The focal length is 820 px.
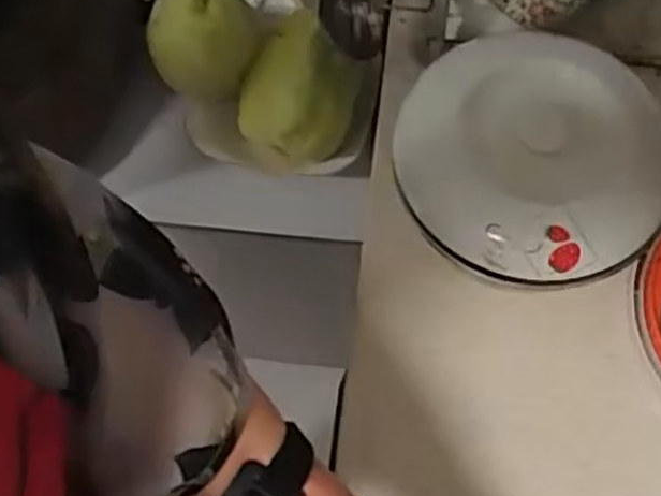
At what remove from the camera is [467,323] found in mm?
619

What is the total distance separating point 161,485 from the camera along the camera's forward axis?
36.2 centimetres

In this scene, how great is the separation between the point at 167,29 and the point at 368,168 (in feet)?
0.678

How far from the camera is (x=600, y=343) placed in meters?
0.600

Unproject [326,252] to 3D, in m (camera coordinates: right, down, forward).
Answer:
(-0.002, 0.004, 0.740)

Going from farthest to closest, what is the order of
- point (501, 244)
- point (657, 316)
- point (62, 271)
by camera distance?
point (657, 316), point (501, 244), point (62, 271)

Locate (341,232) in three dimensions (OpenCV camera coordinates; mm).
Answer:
(12, -14, 723)

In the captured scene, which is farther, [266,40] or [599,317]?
[266,40]

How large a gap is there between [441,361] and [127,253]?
298 millimetres

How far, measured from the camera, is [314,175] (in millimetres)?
727

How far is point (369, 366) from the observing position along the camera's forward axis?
62.4cm

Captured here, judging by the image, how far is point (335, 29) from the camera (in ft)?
2.153

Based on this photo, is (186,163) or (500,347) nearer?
(500,347)

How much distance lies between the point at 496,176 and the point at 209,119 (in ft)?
0.909

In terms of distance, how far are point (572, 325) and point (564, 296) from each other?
0.074 ft

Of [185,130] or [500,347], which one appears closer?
[500,347]

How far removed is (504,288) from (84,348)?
14.26 inches

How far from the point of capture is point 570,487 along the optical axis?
569mm

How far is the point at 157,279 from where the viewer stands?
0.393 meters

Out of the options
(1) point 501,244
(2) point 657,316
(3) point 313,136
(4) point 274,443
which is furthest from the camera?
(3) point 313,136

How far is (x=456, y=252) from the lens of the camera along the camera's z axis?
551 millimetres

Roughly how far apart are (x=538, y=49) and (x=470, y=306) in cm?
19.8

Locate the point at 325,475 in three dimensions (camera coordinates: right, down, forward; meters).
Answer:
(-0.001, 0.114, 0.416)
